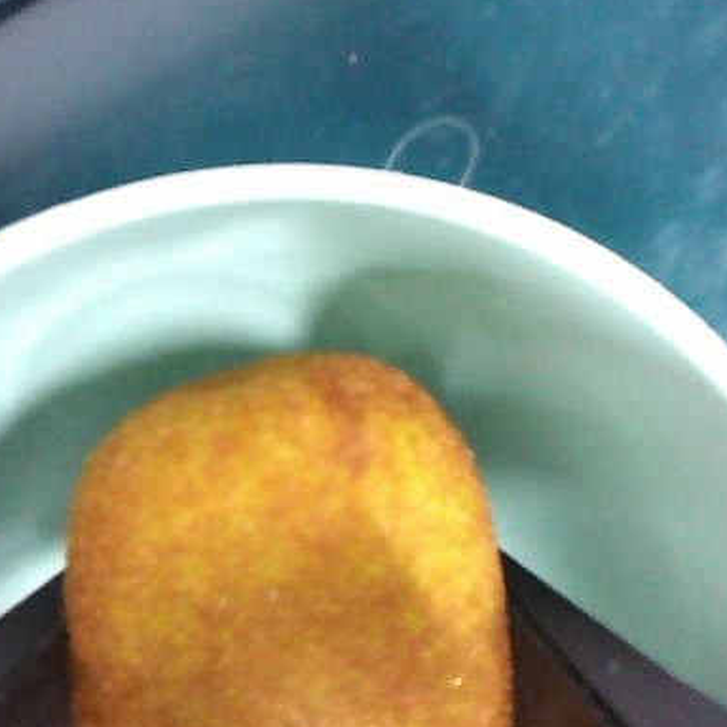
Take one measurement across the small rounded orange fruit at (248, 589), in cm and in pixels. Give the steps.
Physical size ~ 5.1 cm
Opposite edges: (65, 589), (503, 589)
Apparent size = 503 - 65 = 438 px
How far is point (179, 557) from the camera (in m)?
0.09
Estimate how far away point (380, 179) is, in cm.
8.4
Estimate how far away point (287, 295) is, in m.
0.11
